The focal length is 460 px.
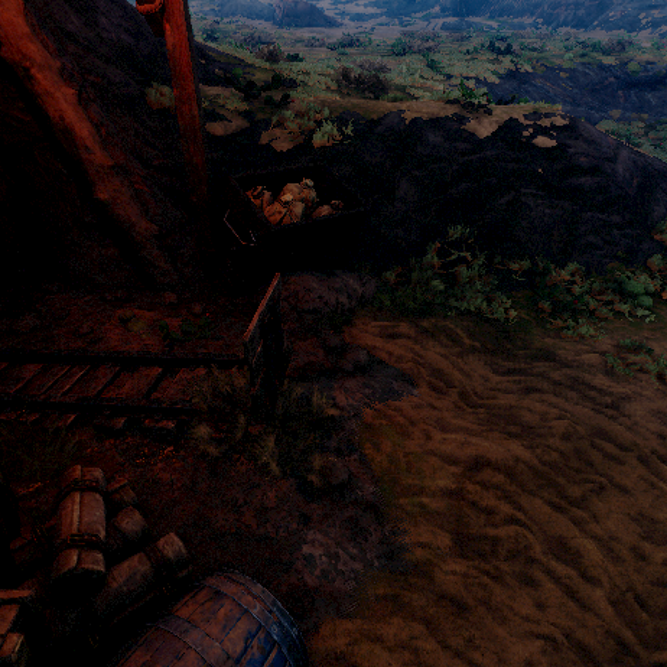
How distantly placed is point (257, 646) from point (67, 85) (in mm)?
5633

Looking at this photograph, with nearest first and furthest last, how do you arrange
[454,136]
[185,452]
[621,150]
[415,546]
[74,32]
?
[415,546] < [185,452] < [74,32] < [454,136] < [621,150]

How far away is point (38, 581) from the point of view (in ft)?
7.02

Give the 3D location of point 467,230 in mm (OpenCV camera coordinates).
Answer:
(1829, -1469, 6685)

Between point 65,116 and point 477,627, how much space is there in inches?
228

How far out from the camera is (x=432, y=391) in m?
4.53

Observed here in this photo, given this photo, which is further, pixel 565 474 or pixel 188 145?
pixel 188 145

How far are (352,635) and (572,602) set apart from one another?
1283 mm

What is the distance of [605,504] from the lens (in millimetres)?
3438

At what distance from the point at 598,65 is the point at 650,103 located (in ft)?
9.35

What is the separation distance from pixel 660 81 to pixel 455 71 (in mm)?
9427

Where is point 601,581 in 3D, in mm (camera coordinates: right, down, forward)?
(1523, 1424, 2925)

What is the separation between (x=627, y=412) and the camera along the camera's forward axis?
439cm

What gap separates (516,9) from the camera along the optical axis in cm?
4669

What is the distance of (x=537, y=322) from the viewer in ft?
19.7

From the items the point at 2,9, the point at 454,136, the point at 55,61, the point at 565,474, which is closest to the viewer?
the point at 565,474

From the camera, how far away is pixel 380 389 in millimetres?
4353

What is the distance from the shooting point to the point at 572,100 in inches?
749

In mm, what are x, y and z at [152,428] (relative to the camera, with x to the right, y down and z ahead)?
(-1348, 691, 3303)

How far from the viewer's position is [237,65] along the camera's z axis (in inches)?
401

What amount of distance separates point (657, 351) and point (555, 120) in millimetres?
5121

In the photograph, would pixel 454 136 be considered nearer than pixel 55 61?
No

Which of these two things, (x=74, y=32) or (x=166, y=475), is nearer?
(x=166, y=475)
